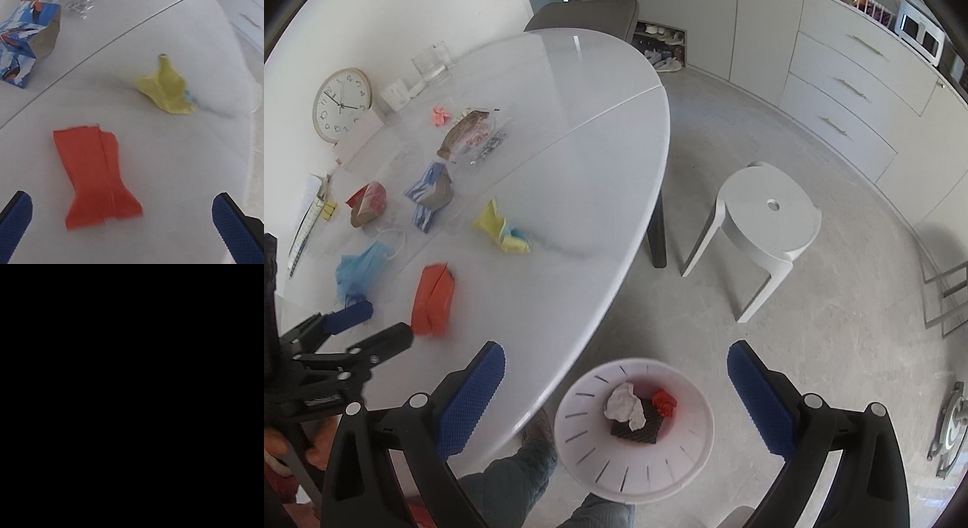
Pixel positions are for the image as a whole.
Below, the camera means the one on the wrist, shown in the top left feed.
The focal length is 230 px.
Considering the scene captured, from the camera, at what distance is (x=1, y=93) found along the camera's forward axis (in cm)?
18.1

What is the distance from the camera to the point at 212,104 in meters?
0.233

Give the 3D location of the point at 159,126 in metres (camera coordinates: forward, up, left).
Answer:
(0.206, 0.005, -0.025)

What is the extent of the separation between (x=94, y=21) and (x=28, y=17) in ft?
0.280

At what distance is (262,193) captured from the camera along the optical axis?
3.499ft

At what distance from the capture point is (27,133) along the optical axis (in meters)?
0.174

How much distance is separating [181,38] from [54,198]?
23.5 centimetres

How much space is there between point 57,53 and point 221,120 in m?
0.185

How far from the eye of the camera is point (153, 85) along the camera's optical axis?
7.61 inches

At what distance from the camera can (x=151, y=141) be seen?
19.8cm

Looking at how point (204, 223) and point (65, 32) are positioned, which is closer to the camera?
point (204, 223)

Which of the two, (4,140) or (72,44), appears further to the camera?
(72,44)

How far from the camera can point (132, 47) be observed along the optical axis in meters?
0.237

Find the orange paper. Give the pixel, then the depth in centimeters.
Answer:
(99, 175), 15.2 centimeters

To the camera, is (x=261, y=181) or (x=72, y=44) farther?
(x=261, y=181)

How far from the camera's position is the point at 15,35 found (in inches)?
6.34

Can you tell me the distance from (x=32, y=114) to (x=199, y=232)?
0.583ft

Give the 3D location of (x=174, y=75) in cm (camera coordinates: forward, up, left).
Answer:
(19.2, 5.0, -3.7)
